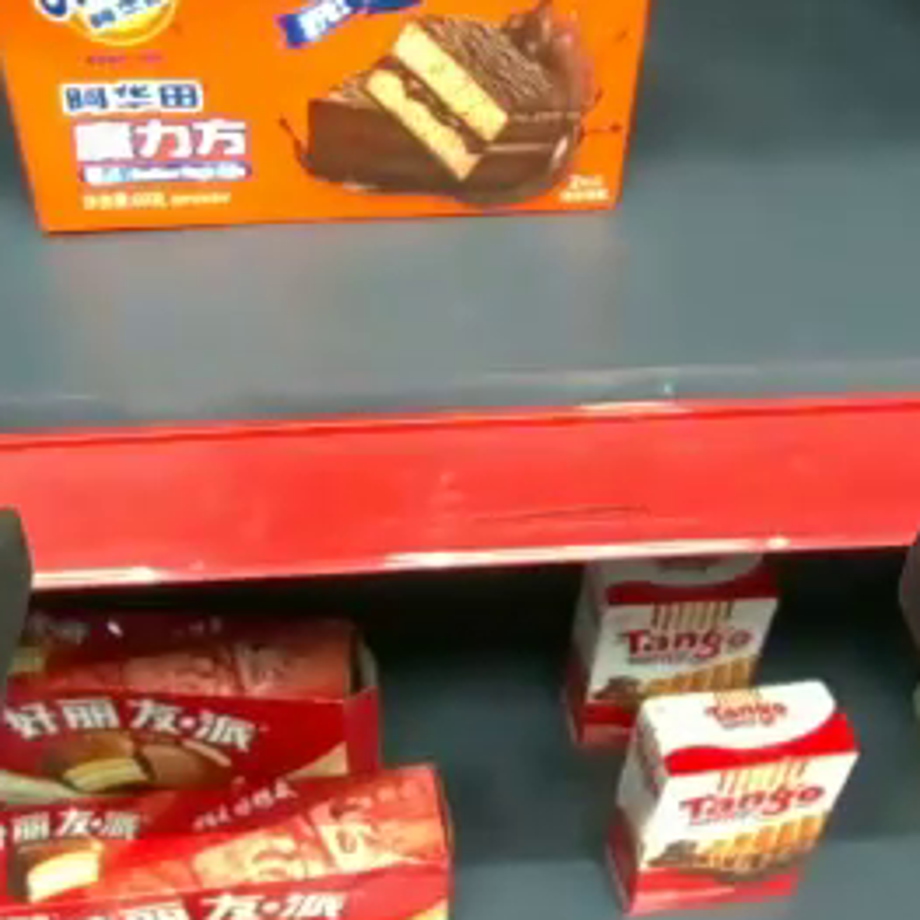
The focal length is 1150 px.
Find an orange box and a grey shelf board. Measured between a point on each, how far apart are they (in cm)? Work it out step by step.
Orange box: pixel (246, 92), depth ~ 32.3 cm
Grey shelf board: pixel (883, 236), depth ~ 34.6 cm
Gap in the image plane ~ 19.2 cm
Depth gap = 34.6 - 32.3 = 2.3 cm
Straight-line distance = sqrt(gap in the image plane**2 + depth gap**2) = sqrt(19.2**2 + 2.3**2) = 19.3 cm
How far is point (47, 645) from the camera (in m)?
0.61
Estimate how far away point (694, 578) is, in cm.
62.5
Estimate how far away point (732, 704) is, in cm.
57.5
